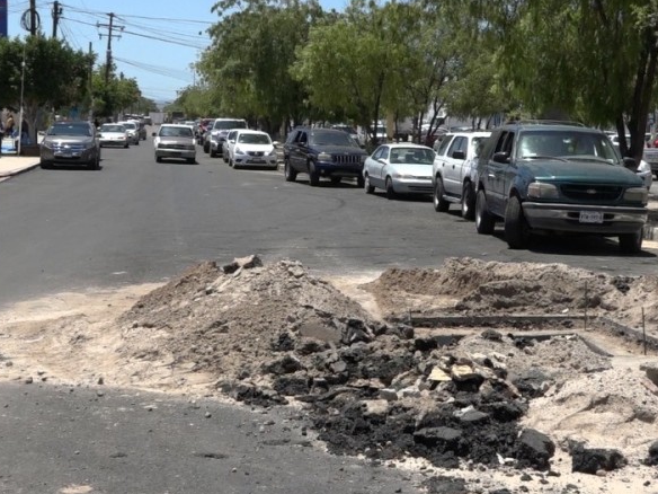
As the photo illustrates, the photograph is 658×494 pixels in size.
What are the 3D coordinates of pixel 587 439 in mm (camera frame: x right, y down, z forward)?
(1464, 1088, 6252)

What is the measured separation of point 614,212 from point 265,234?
5.42 meters

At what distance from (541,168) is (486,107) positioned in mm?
29507

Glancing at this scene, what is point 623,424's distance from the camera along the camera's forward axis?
634cm

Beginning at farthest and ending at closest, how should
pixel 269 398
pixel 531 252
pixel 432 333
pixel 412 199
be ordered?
1. pixel 412 199
2. pixel 531 252
3. pixel 432 333
4. pixel 269 398

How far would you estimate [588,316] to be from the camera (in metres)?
10.1

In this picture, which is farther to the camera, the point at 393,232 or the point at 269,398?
the point at 393,232

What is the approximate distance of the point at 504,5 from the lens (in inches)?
889

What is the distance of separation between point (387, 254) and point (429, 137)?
28246 mm

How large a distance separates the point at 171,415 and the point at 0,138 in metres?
39.2

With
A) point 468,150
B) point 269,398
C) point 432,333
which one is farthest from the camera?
point 468,150

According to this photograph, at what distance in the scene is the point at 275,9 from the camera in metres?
57.3

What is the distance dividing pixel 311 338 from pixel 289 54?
49.8m

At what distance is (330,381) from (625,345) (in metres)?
3.03

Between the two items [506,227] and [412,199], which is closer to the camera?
[506,227]

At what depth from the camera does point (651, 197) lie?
28932 millimetres

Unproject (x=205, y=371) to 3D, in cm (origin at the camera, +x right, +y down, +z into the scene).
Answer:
(-89, 90, 789)

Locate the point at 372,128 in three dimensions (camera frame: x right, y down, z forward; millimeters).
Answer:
(1818, -4985, 46060)

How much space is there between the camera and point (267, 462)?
19.5 ft

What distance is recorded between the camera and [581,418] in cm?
648

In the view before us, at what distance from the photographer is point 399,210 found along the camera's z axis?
23.7 metres

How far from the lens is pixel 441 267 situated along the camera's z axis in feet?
43.8
